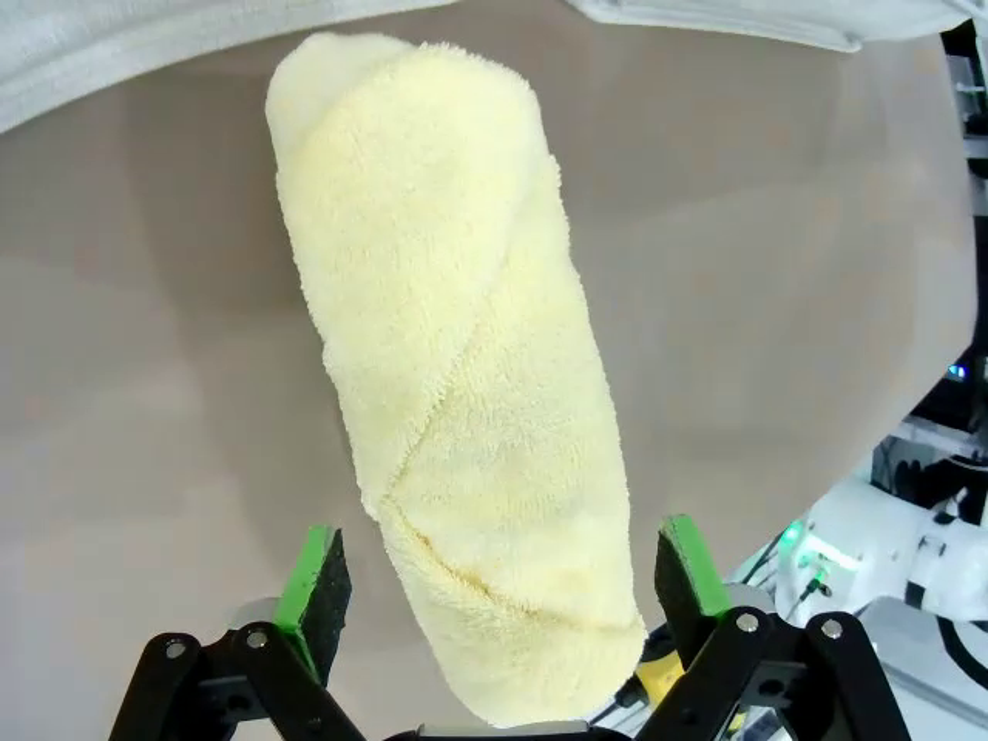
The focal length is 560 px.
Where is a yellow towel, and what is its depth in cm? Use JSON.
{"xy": [420, 173], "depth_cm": 12.0}
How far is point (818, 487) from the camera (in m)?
0.35
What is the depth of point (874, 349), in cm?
35.9
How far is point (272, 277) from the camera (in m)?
0.17
